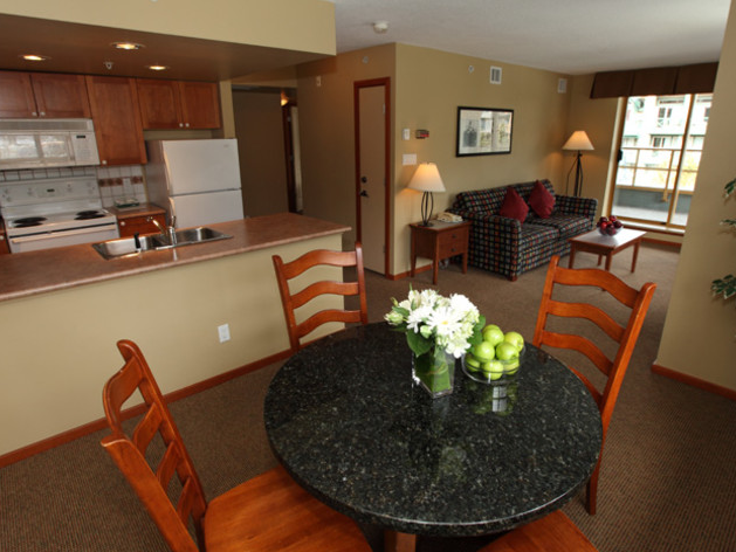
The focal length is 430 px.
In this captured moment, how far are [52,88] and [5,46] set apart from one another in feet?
3.92

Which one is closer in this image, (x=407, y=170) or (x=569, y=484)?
(x=569, y=484)

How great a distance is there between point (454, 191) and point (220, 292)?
335 centimetres

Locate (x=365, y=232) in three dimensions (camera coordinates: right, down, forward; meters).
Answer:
(-0.03, -0.52, 5.10)

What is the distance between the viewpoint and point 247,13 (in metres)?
2.59

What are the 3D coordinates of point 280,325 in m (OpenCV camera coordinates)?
(-0.63, 0.36, 3.13)

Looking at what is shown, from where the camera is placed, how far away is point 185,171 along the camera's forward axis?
164 inches

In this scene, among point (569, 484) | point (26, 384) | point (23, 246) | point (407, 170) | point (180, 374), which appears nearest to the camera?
point (569, 484)

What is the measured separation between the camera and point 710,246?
2.58m

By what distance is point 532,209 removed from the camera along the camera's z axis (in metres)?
5.82

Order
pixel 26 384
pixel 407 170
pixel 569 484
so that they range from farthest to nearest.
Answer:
pixel 407 170, pixel 26 384, pixel 569 484

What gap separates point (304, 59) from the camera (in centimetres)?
323

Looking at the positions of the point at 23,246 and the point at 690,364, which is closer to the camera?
the point at 690,364

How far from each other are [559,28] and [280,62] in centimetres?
238

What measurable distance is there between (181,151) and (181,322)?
2.15m

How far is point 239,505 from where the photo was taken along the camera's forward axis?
1.35 meters

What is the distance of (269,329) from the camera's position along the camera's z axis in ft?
10.1

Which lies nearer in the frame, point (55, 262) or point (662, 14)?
point (55, 262)

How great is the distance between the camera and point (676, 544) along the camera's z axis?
1.74 metres

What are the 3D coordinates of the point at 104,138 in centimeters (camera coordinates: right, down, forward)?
(-247, -130, 406)

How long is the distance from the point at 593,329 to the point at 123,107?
4725mm

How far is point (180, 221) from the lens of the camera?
13.9 feet

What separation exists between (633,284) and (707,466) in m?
2.98
